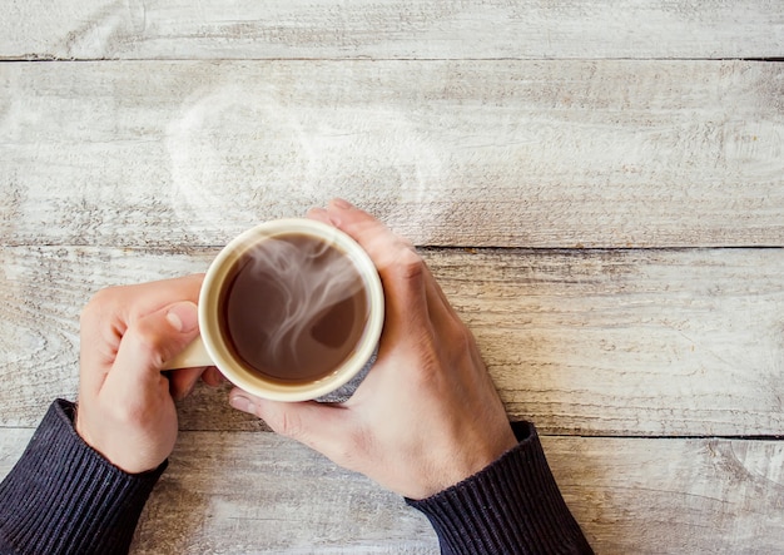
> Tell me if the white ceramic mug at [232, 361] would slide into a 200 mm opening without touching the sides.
yes
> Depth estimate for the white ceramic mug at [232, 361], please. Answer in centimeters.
Looks like 55.2 cm.
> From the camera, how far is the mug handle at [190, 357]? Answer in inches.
Its depth is about 22.7 in.
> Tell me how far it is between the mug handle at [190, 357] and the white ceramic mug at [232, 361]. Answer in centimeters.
About 3.5 cm.
